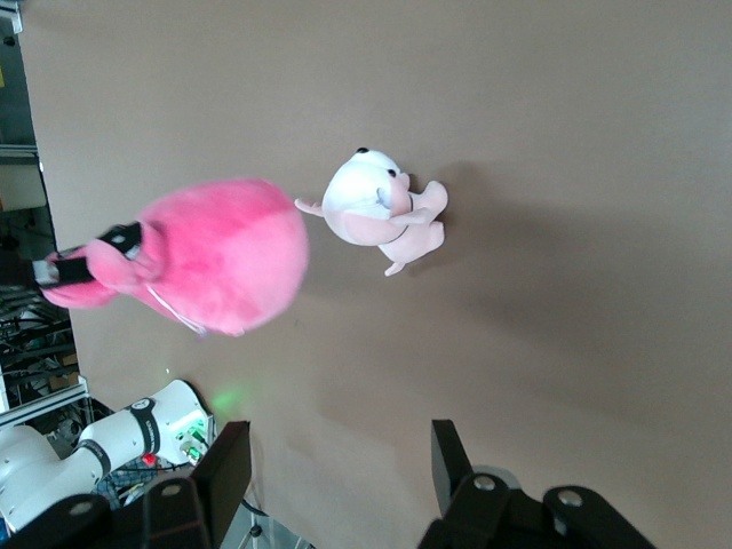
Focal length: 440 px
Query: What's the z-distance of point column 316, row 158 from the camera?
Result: 721 mm
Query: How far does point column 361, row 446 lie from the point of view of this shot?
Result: 803 mm
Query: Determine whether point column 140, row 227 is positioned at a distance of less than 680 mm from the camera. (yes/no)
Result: Yes
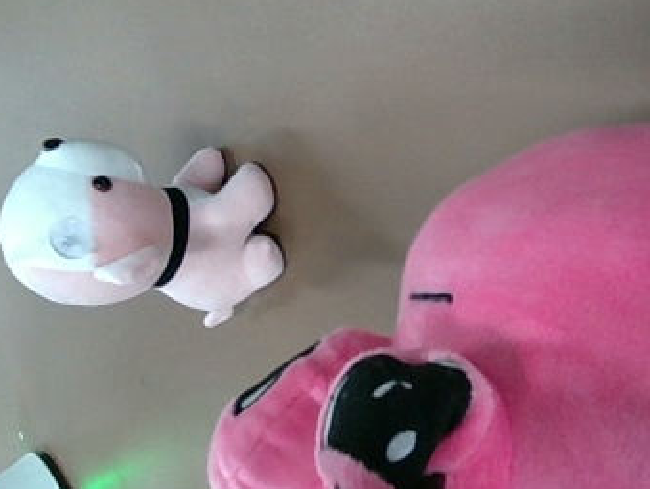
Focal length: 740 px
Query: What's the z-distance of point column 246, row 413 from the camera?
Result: 166 mm
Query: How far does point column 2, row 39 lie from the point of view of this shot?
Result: 861 mm
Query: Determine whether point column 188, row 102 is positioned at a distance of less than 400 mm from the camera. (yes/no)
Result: No
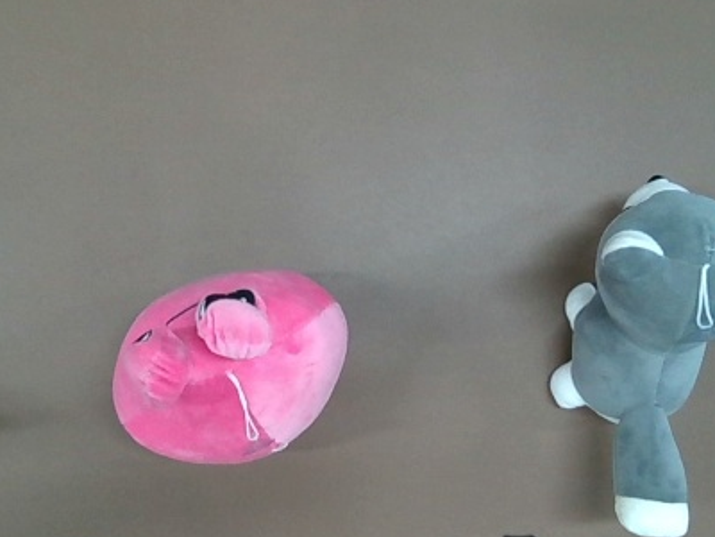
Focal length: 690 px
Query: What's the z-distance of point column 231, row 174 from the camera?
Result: 626 mm
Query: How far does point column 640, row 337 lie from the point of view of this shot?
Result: 519 mm
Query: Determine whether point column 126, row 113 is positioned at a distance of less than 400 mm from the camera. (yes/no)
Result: No
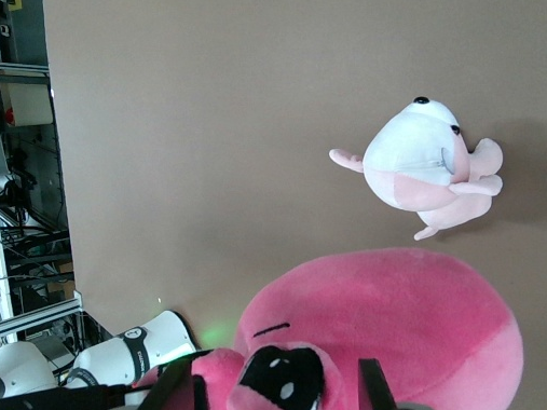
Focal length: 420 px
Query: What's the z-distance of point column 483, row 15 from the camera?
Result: 468 mm
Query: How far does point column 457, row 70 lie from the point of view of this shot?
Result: 496 mm
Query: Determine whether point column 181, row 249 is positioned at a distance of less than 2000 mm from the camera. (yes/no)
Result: Yes
